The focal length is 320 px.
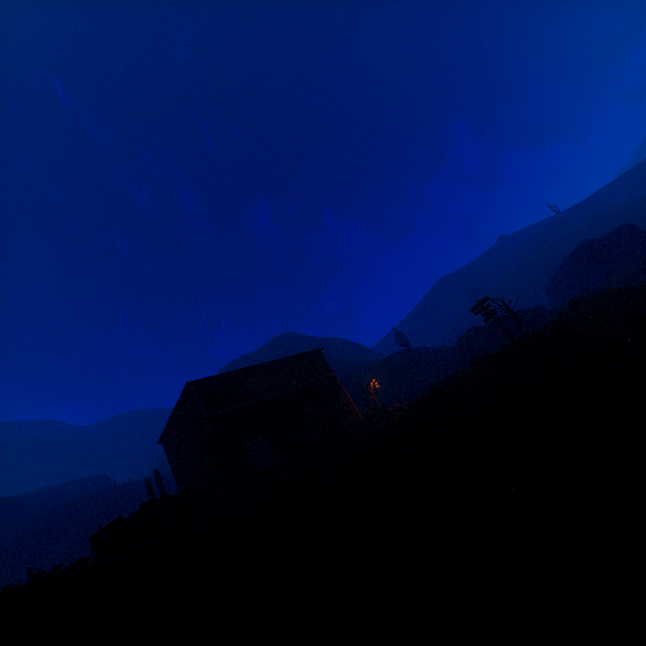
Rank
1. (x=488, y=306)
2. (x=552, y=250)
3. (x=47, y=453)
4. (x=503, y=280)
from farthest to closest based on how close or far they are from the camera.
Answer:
1. (x=47, y=453)
2. (x=503, y=280)
3. (x=552, y=250)
4. (x=488, y=306)

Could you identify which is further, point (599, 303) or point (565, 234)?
point (565, 234)

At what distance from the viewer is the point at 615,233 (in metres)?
36.3

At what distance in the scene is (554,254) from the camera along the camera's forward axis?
58.0 metres

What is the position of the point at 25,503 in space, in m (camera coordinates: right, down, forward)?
(-39.31, 23.83, 42.72)

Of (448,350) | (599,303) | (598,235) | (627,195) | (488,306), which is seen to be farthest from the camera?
(627,195)

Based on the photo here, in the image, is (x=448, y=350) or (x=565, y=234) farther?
(x=565, y=234)

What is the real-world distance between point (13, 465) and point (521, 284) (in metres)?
115

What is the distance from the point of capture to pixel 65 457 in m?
79.0

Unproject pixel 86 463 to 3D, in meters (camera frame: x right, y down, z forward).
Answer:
(-57.25, 34.06, 78.12)

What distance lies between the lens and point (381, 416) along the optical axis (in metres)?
23.7

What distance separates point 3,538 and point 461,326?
77.5 metres

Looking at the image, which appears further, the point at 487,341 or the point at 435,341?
the point at 435,341

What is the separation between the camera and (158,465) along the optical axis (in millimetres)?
59938

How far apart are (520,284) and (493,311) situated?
1942 inches

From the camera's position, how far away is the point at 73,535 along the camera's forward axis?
33750 millimetres

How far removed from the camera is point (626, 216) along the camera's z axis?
5375 centimetres

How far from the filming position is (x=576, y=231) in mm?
58250

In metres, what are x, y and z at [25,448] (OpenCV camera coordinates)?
(-73.11, 30.91, 79.44)

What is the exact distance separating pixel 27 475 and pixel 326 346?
70847mm

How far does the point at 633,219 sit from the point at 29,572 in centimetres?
7580

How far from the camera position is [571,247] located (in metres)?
56.3

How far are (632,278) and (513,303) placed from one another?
111ft
